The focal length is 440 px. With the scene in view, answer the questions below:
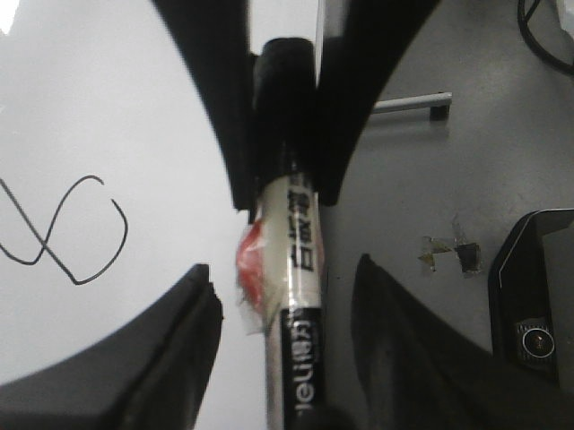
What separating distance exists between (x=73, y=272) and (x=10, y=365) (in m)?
0.068

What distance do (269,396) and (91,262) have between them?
0.849 ft

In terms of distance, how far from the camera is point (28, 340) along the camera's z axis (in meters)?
0.294

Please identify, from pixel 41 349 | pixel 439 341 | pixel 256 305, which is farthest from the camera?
pixel 41 349

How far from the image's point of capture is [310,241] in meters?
0.116

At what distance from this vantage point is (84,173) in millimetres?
338

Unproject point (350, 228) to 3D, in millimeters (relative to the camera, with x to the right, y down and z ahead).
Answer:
(169, 92, 1191)

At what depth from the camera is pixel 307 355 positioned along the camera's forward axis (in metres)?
0.105

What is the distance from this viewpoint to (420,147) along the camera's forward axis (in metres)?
1.209

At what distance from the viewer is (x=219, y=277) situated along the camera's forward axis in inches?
15.30

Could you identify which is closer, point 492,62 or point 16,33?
point 16,33

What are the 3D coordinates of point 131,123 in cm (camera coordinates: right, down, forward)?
(-13.0, -6.0, 36.8)

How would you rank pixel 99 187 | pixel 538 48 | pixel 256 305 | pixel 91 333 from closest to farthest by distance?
1. pixel 256 305
2. pixel 91 333
3. pixel 99 187
4. pixel 538 48

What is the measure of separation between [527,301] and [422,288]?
25.8cm

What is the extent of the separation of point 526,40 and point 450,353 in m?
1.367

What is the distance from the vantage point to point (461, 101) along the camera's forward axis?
121.5cm

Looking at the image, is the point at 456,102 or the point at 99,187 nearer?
the point at 99,187

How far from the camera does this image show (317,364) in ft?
0.347

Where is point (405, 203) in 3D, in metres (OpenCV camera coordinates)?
(0.312, 0.023, 1.163)

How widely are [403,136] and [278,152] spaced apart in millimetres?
1177

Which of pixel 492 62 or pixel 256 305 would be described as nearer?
pixel 256 305

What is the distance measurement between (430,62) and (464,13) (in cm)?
17.9

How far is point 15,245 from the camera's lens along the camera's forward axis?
30.1 centimetres
